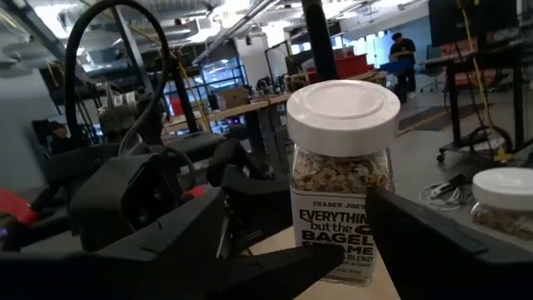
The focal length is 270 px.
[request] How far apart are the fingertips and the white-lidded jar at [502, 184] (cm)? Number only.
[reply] 18
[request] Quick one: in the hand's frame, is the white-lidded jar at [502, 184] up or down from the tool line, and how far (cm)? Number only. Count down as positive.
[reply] 3
